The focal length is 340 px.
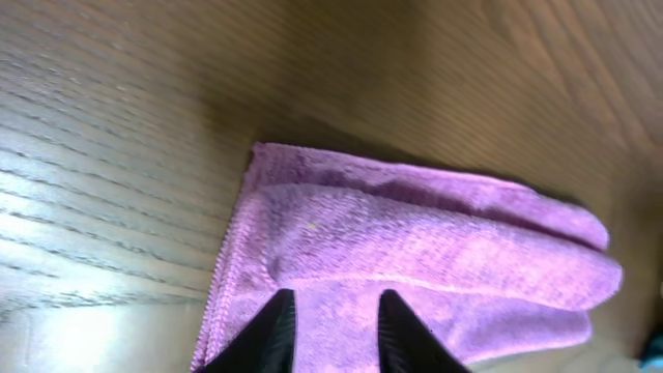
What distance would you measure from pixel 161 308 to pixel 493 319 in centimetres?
21.6

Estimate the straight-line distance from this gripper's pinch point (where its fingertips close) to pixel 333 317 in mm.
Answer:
93

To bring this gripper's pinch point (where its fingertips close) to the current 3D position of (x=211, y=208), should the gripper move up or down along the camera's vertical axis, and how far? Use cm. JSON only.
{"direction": "up", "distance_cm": 2.5}

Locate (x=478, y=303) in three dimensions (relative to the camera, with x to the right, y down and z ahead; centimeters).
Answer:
(9.9, 7.9, 22.9)

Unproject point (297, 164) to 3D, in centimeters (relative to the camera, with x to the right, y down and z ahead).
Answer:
(-1.6, -1.1, 15.2)

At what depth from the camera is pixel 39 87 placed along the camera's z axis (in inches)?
4.30

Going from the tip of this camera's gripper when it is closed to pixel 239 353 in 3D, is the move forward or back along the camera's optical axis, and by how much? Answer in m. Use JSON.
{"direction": "back", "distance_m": 0.036}

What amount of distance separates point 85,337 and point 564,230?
0.985 feet

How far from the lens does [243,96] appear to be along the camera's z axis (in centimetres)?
13.7

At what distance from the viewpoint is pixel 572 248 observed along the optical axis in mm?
245

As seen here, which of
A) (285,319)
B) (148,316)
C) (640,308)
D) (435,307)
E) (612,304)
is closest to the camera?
(285,319)

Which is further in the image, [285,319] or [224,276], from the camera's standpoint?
[224,276]

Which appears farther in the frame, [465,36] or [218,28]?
[465,36]

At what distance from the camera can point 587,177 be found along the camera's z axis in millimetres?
260

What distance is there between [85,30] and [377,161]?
0.419 ft

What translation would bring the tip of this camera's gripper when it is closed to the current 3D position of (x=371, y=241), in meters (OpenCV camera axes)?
(0.019, -0.008, 0.067)

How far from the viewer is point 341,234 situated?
0.154 meters

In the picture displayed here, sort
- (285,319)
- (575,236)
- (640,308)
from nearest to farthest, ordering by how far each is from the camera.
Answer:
(285,319) < (575,236) < (640,308)

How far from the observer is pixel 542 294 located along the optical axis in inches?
9.80

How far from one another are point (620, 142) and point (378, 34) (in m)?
0.238

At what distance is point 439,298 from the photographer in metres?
0.213

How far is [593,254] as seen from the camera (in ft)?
0.848

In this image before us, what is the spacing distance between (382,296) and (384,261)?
0.088m

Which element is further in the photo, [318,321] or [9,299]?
[318,321]

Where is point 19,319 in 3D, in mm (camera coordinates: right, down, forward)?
(-118, 50, 125)

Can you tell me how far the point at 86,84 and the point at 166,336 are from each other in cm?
11.0

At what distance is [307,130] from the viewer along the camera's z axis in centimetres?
15.2
